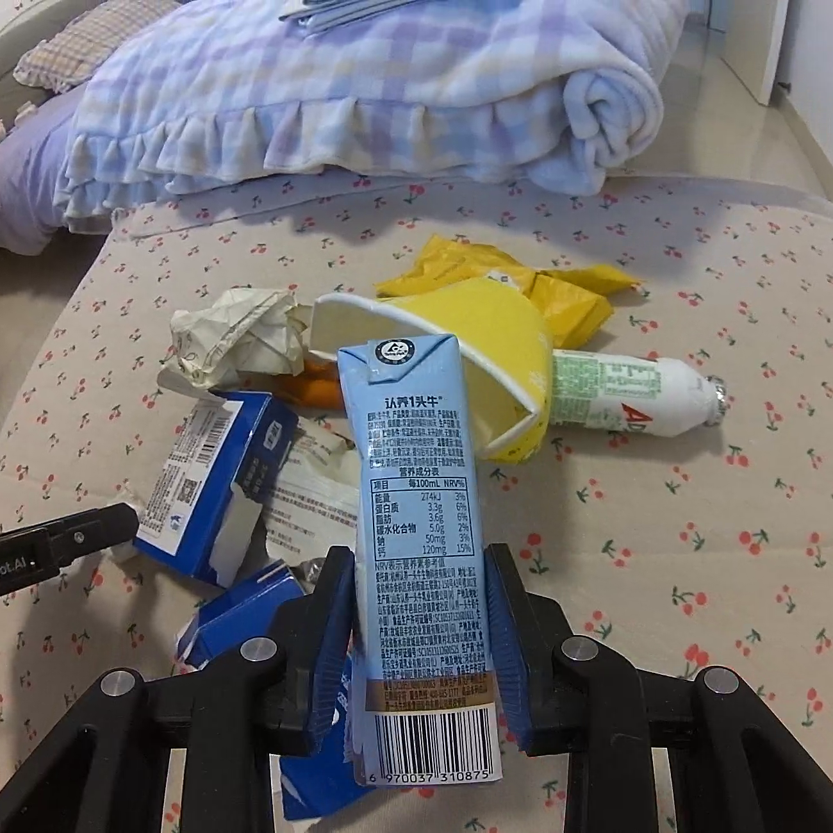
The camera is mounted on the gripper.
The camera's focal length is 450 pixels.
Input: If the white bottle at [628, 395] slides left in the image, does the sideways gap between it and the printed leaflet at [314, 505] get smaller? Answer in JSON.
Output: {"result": "yes"}
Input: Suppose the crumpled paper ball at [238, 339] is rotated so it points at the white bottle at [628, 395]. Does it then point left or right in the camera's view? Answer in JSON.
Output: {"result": "right"}
